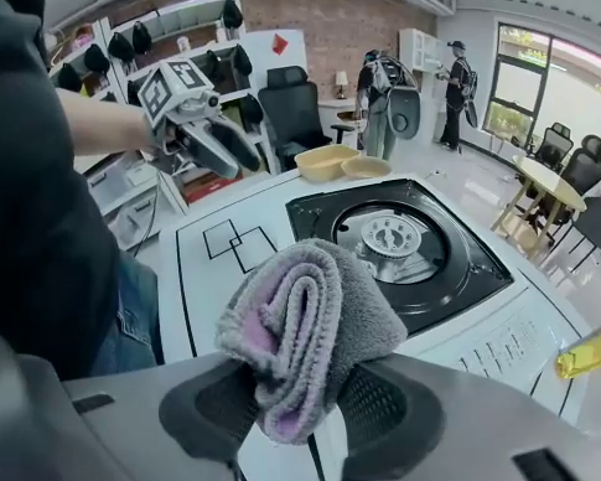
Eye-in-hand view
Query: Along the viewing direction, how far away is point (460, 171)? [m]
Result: Roughly 2.08 m
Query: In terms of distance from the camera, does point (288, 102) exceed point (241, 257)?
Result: Yes
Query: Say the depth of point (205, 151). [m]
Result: Roughly 0.21 m
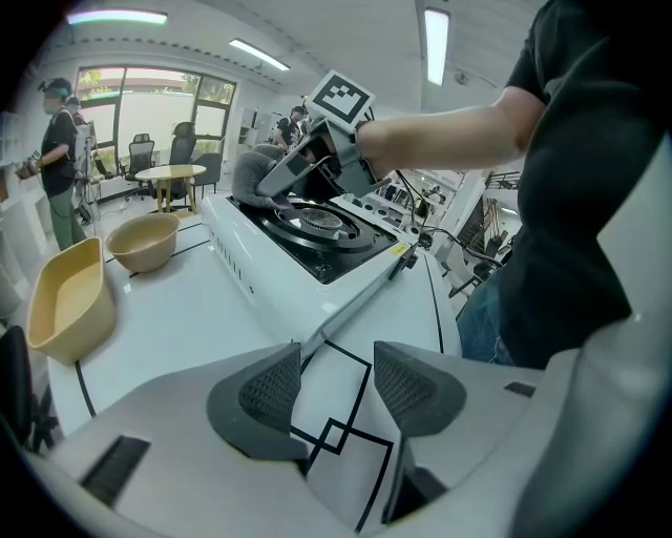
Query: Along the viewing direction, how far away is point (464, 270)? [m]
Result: Roughly 1.38 m
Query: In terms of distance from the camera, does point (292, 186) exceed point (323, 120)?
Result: Yes
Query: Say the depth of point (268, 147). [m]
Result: Roughly 0.18 m
